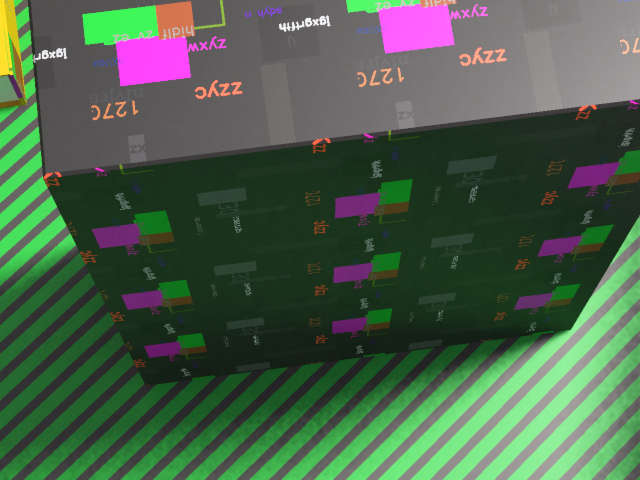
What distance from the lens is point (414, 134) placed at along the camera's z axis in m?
0.37

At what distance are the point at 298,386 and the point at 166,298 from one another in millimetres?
116

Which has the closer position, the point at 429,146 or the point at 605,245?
the point at 429,146

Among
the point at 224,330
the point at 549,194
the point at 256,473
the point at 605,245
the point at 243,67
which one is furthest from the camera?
the point at 256,473

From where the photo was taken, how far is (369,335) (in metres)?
0.55

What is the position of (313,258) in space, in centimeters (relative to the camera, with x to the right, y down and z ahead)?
(-0.2, 0.5, 45.0)

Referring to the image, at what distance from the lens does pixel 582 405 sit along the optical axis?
57.1cm

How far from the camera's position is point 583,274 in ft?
1.66

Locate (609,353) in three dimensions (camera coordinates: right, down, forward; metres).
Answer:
(0.104, 0.041, 0.576)

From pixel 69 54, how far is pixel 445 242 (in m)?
0.13

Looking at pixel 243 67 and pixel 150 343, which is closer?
pixel 243 67

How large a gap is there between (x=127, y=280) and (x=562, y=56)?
0.473 feet

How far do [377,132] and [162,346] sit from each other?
0.589ft

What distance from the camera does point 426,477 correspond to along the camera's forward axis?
0.56 m

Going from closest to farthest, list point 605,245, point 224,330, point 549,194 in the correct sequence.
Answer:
point 549,194 → point 605,245 → point 224,330

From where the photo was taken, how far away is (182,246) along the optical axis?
42.4 cm

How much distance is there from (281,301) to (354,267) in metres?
0.04

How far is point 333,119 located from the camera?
1.201 feet

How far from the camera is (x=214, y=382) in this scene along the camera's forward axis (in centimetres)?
57.3

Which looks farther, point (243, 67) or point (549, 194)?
point (549, 194)

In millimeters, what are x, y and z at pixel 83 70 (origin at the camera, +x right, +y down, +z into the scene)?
(-55, -39, 370)

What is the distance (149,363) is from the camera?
0.54 metres

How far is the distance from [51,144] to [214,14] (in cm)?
4.9
